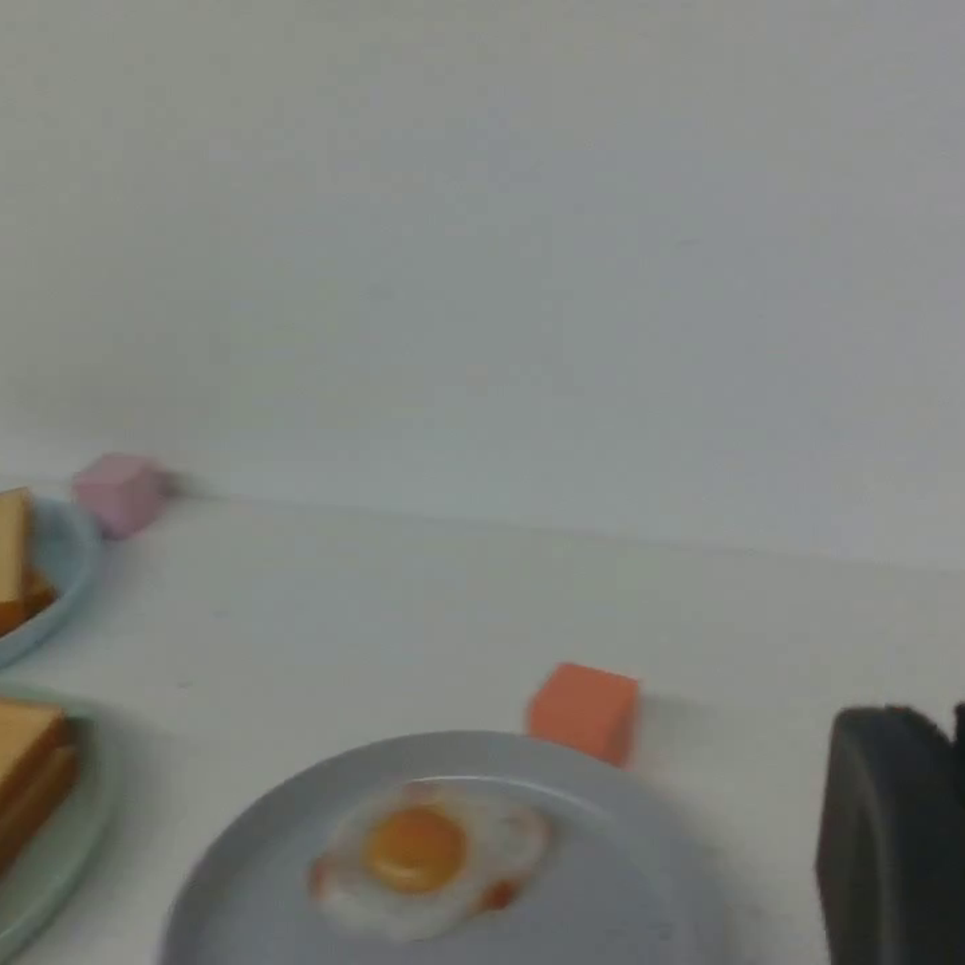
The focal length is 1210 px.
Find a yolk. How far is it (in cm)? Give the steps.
Position in the image: (414, 846)
Edges: (383, 882), (448, 816)
Size in the image = sqrt((448 - 383)^2 + (882 - 816)^2) = 93 px
Actual size: about 3.6 cm
Distance from the camera = focal length * actual size / size in the image = 1210 * 3.6 / 93 = 46.8 cm
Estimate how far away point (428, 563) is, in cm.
64.7
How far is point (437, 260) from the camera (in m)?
0.617
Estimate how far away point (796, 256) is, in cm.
56.3
